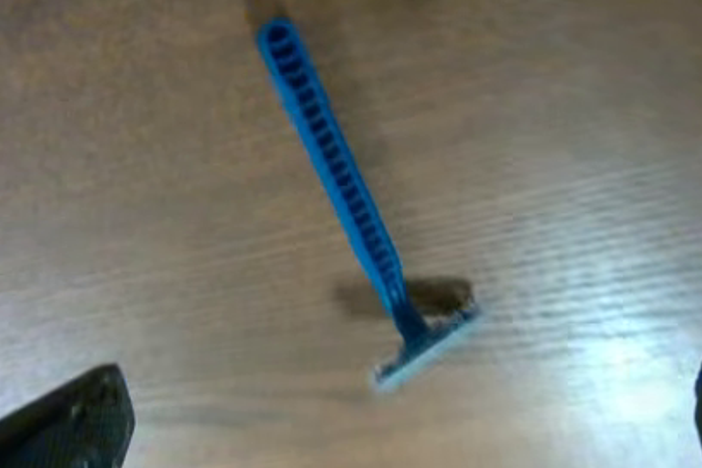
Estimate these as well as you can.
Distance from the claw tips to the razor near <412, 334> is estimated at 9.0cm.
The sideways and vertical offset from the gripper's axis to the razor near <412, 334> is 0.4cm to the right and 4.8cm down.
